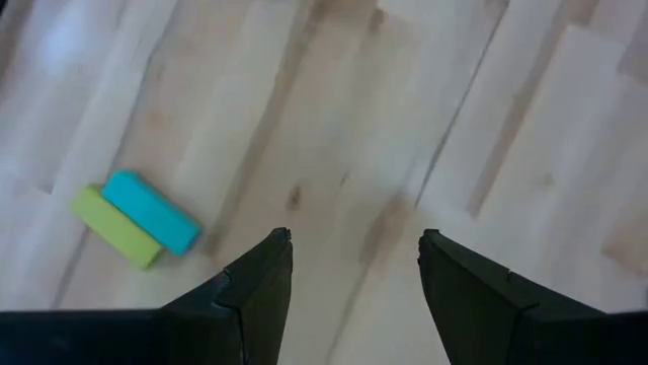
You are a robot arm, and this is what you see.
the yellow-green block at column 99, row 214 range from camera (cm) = 24
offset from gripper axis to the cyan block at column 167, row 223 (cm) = 13 to the left; 5 down
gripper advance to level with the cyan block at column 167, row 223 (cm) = 12
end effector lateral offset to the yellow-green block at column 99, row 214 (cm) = 18 to the left
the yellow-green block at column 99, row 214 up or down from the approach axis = down
